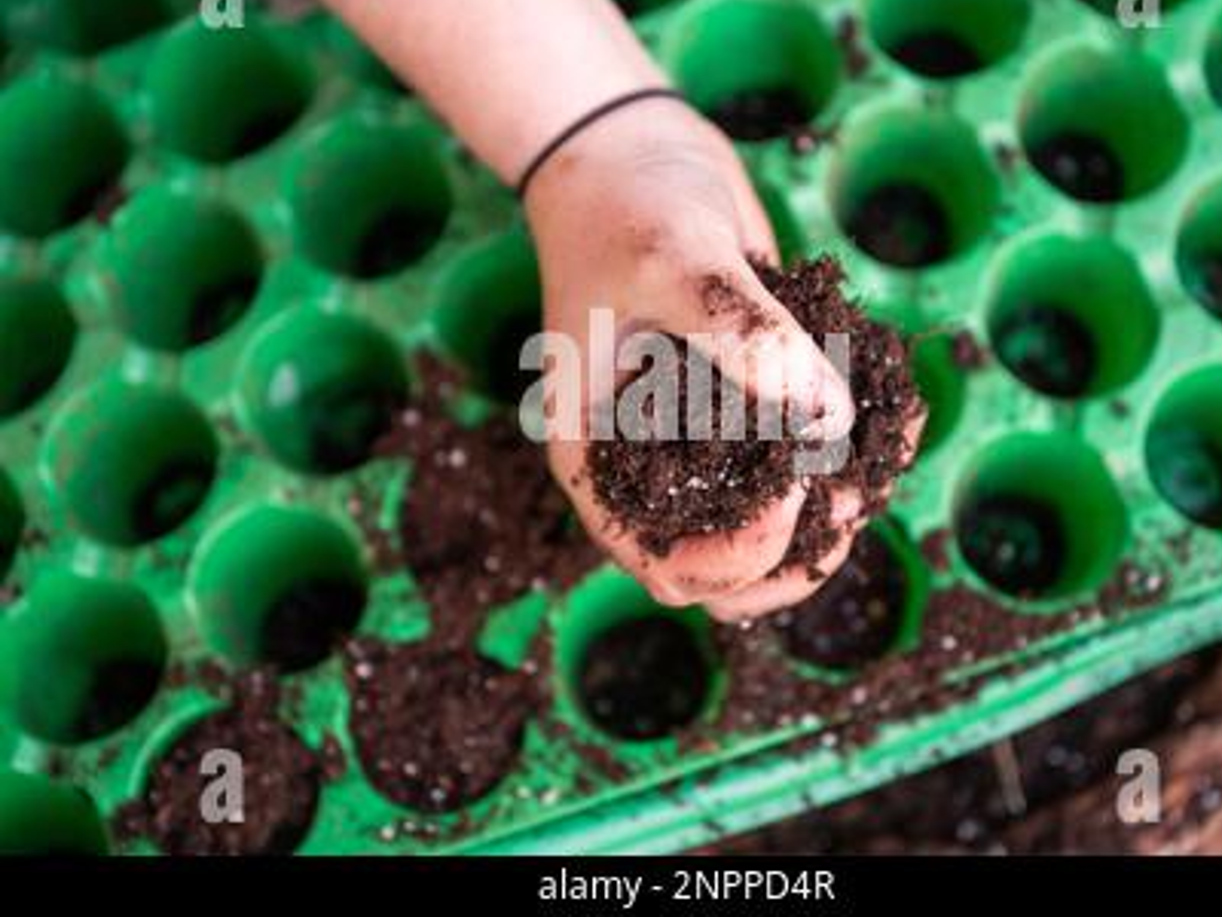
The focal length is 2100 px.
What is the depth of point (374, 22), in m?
0.61
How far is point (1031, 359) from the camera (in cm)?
72.1
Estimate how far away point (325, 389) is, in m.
0.71
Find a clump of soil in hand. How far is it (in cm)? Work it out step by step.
Position in the image: (768, 466)
Edges: (630, 530), (905, 353)
Size in pixels = √((905 − 630)² + (530 − 353)²) = 327 px
Real size ≈ 8.7 cm
Distance from the camera = focal length × real size / size in pixels = 2100 × 8.7 / 327 = 55.9 cm
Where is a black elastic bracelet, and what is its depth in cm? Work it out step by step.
Position in the image: (585, 126)
Edges: (517, 181), (673, 90)
Size in pixels = √((673 − 517)² + (181 − 90)²) = 181 px
Real size ≈ 5.3 cm
Distance from the camera = focal length × real size / size in pixels = 2100 × 5.3 / 181 = 61.5 cm
